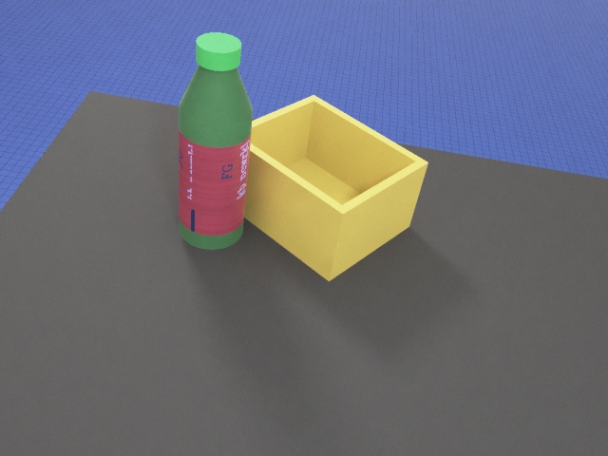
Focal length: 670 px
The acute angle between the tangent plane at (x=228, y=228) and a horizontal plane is 90 deg.
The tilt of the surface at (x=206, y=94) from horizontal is 68 deg.
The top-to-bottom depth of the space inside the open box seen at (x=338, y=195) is 2.4 inches.
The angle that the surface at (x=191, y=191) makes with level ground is 90 deg.
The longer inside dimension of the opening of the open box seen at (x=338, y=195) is 4.5 inches.
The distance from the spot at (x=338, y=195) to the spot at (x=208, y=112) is 7.0 inches.
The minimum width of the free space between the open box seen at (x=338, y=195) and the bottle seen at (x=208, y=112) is 0.2 inches.
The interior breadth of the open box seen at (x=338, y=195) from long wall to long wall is 3.6 inches.
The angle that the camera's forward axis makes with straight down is 50 deg.
